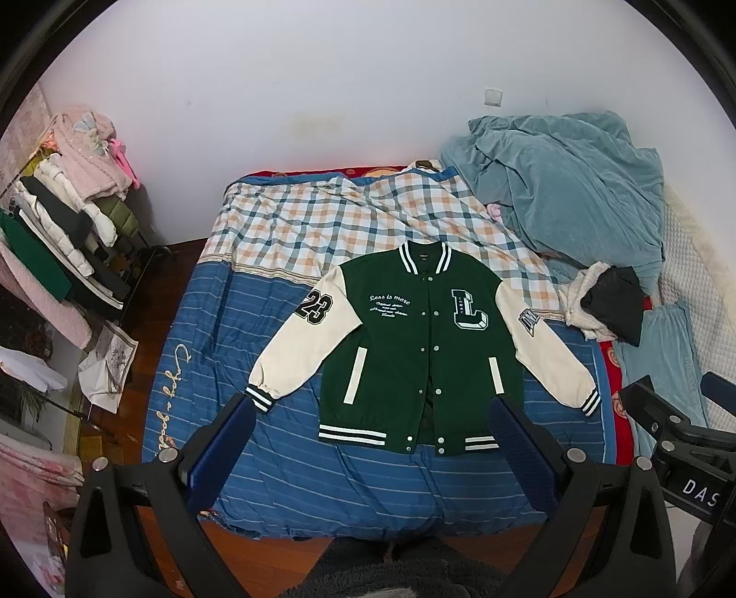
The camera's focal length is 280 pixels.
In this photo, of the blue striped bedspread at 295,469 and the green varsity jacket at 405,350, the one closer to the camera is the blue striped bedspread.
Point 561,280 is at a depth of 38.7 inches.
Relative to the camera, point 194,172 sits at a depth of 50.1 inches.
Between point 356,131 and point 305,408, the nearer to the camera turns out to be point 305,408.
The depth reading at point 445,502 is 24.0 inches.
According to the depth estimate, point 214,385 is 31.4 inches from the camera.
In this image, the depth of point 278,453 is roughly 27.3 inches.
